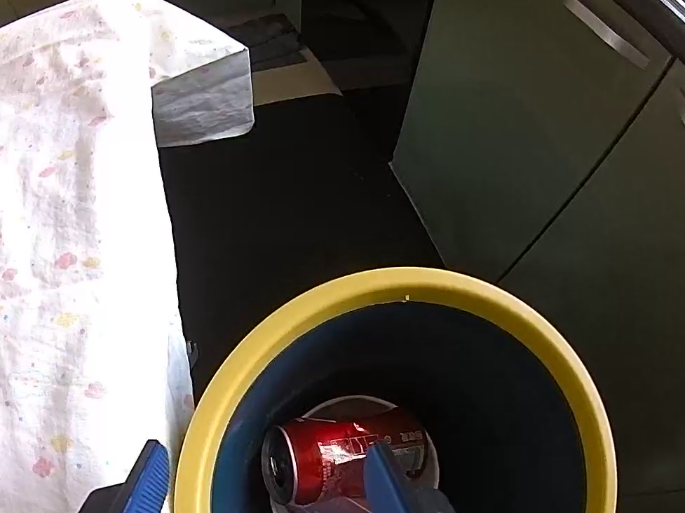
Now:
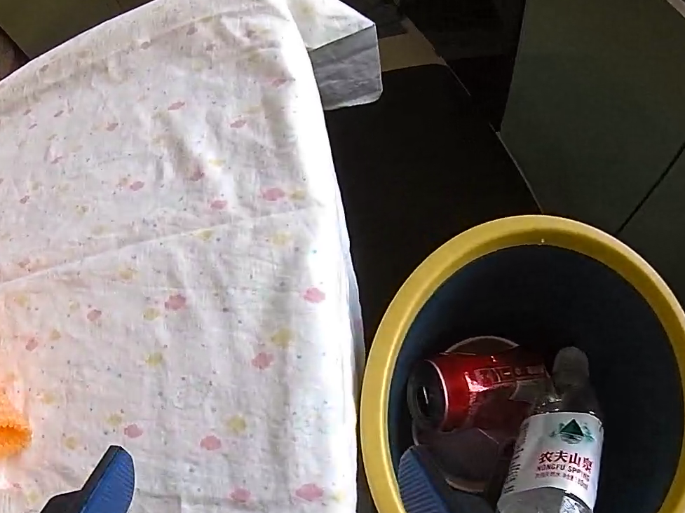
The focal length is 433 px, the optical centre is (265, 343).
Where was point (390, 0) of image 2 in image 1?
[292, 28]
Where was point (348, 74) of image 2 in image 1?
[214, 105]
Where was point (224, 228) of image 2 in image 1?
[12, 304]
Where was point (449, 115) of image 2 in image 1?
[339, 146]
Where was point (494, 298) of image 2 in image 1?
[353, 361]
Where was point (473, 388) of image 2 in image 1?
[332, 459]
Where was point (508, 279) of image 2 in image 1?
[368, 342]
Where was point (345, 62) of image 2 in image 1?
[211, 91]
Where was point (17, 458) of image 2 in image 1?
out of view
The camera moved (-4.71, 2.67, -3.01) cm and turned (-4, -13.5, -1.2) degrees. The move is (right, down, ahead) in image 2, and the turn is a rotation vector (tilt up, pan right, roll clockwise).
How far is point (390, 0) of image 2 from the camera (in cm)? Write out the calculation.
In image 1: (292, 28)
Lens distortion: too large to triangulate
Depth by eye ~ 110.3 cm
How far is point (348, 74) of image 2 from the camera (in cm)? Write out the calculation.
In image 1: (214, 105)
Lens distortion: too large to triangulate
Depth by eye ~ 40.3 cm
